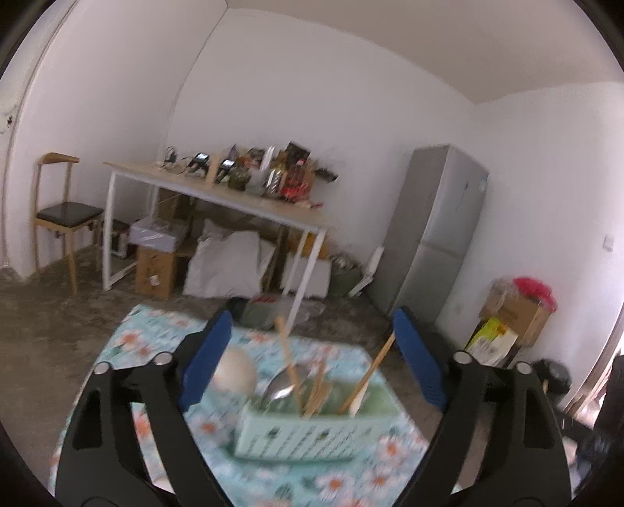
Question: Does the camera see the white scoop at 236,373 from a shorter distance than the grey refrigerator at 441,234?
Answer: Yes.

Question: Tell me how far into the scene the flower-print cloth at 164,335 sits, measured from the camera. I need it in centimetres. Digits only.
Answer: 36.3

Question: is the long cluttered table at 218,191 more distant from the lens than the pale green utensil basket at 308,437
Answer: Yes.

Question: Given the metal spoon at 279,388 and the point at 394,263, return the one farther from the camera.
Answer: point at 394,263

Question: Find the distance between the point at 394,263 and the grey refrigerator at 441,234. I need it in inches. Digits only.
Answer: 20.3

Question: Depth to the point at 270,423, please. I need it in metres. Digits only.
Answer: 0.186

